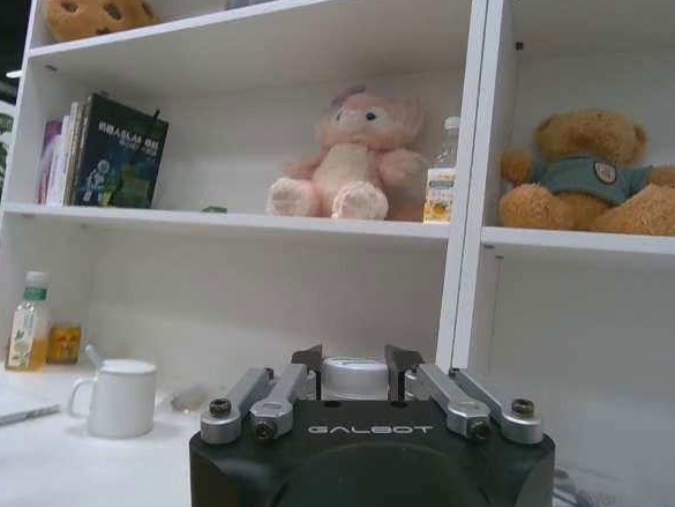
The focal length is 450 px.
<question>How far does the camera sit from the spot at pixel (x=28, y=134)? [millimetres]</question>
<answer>1002</answer>
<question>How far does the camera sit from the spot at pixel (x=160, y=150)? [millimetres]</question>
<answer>1110</answer>
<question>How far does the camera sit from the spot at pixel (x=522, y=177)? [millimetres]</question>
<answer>660</answer>
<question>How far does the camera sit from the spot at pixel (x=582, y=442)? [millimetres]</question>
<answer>681</answer>
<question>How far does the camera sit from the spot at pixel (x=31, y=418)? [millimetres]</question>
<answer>665</answer>
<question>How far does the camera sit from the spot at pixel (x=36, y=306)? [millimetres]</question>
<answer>932</answer>
